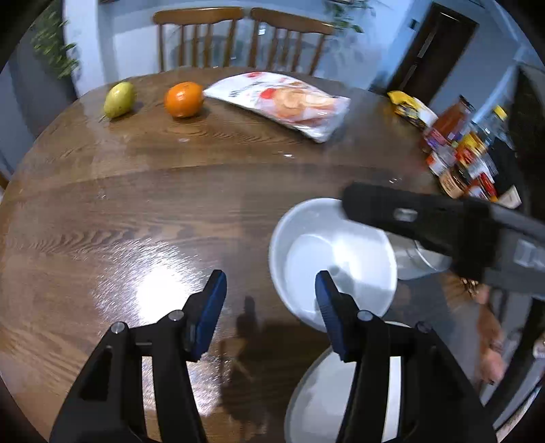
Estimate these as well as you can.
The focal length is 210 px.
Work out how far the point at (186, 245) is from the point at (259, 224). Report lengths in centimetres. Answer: about 7.5 cm
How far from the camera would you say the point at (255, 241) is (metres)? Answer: about 0.198 m
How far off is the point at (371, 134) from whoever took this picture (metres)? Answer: about 0.343 m
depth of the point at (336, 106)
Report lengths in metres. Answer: about 0.248 m
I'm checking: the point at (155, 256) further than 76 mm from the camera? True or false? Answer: true
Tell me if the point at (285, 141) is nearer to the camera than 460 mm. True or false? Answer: true
